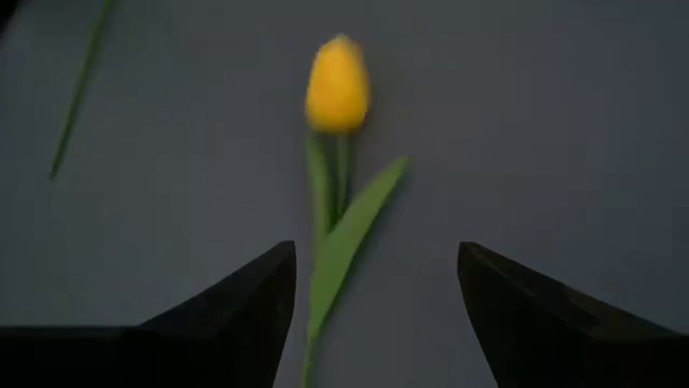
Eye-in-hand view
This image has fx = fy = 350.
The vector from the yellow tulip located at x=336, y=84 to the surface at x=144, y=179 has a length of 7.2 inches.
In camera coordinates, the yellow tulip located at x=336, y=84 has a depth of 7.3 inches.
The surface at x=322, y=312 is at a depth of 7.7 inches.
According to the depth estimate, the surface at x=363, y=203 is 7.5 inches from the camera.
